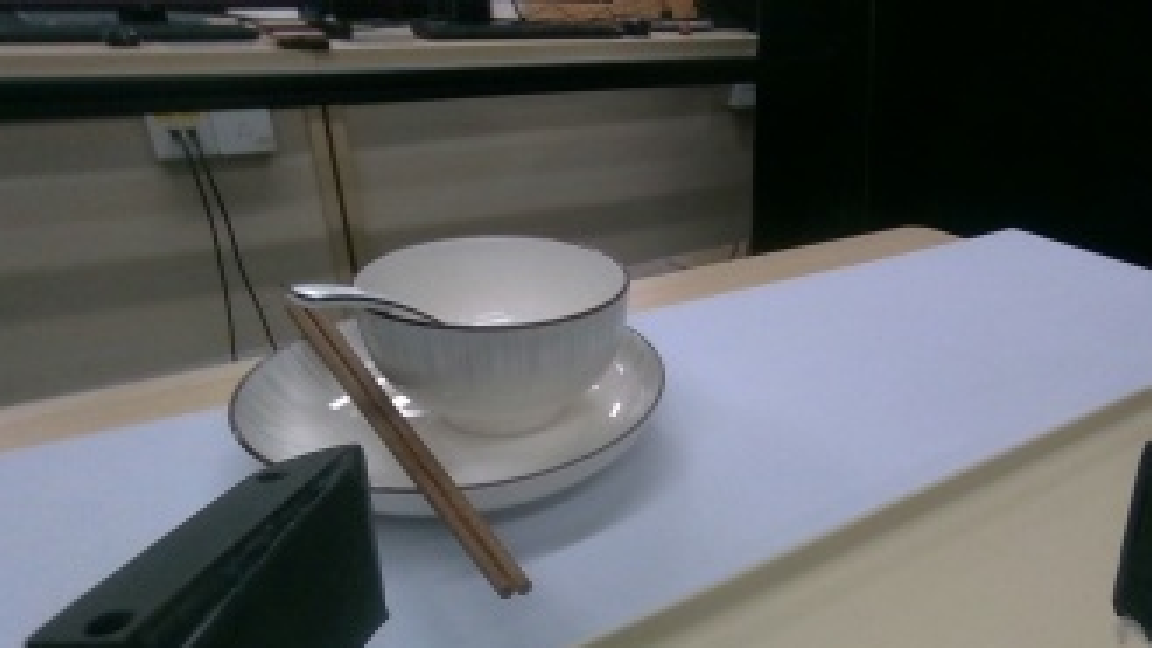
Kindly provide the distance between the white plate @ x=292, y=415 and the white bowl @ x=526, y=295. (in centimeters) approx 11.8 centimeters
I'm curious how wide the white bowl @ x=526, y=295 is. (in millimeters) Roughly 97 millimeters.
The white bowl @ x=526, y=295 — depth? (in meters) I'd say 0.369 meters.
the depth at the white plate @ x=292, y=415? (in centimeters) It's roughly 33.0 centimeters from the lens.
